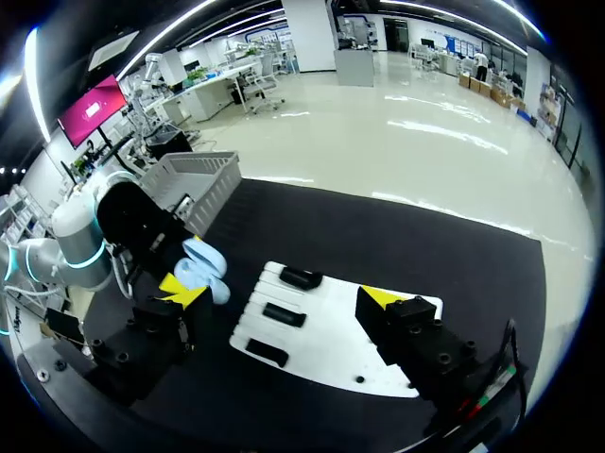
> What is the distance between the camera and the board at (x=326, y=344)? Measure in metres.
About 0.234 m
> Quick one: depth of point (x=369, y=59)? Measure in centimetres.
About 253.9 cm
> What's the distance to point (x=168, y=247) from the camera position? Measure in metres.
About 0.202 m
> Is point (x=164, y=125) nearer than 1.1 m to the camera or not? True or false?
False
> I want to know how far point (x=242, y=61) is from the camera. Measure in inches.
About 139.0 in
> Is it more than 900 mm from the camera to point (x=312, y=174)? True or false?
True
